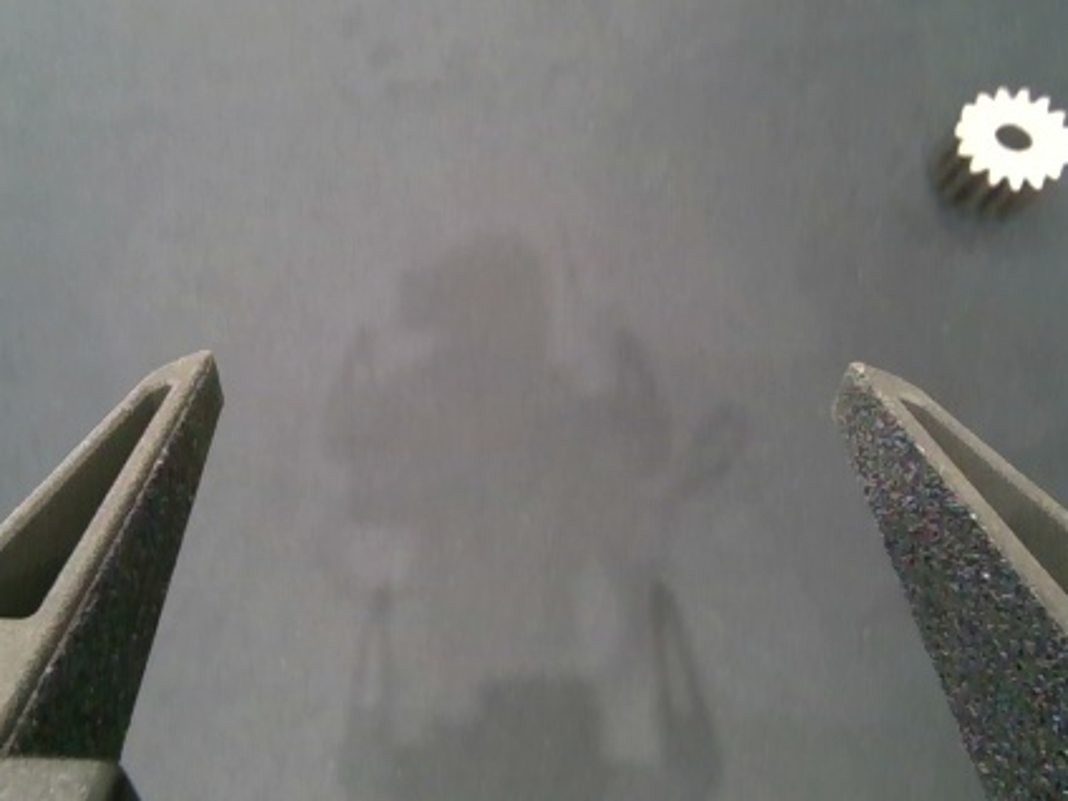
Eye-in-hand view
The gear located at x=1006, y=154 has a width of 4.1 cm.
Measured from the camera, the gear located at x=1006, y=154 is 31.4 cm away.
